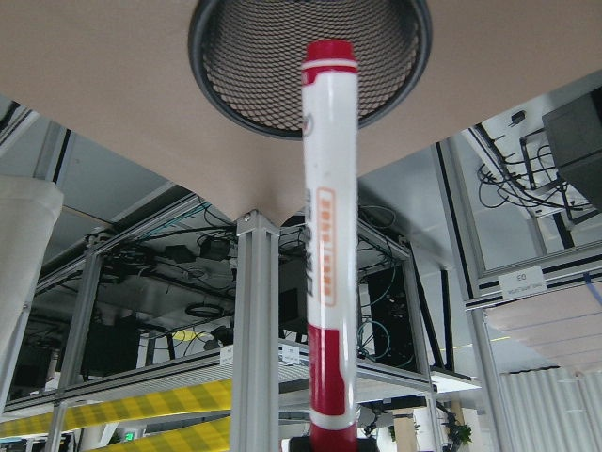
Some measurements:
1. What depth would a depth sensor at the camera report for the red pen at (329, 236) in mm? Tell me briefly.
Roughly 114 mm from the viewpoint.
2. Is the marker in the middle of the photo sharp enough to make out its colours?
Yes, its white and red parts are clear to see.
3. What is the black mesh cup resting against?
A plain tan or beige surface
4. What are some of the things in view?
A marker, a mesh cup, metal frames, cables and yellow striped tape
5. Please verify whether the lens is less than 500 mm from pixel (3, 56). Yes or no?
yes
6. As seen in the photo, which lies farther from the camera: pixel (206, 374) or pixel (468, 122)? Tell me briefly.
Pixel (206, 374), I'd say.
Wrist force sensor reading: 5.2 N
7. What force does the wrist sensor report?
5.2 N
